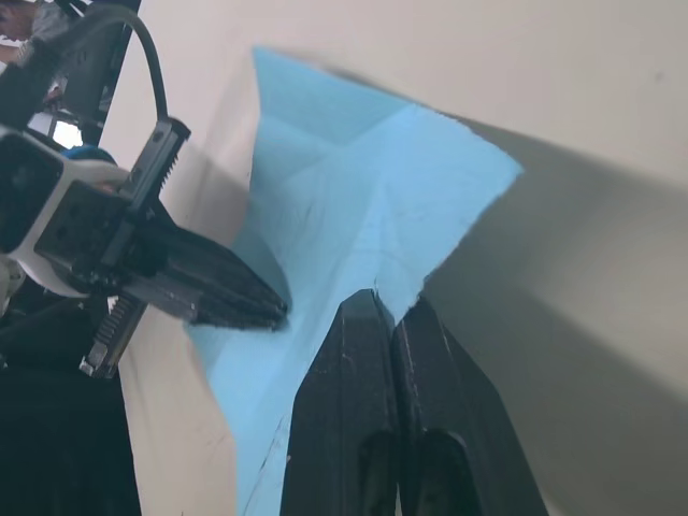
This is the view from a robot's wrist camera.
checking depth order, the point at (x=59, y=173) or the point at (x=346, y=115) nearer the camera?
The point at (x=346, y=115).
checking depth order, the point at (x=211, y=199) or the point at (x=332, y=291) nearer the camera?
The point at (x=332, y=291).
checking depth order, the point at (x=74, y=46) or the point at (x=243, y=175) nearer the camera?
The point at (x=74, y=46).
Can you tell how far the point at (x=374, y=283) is from the camera?
3.9 inches.
Roughly how far is the point at (x=374, y=283) from the point at (x=74, y=46) in the actual scene?
5.7 inches.
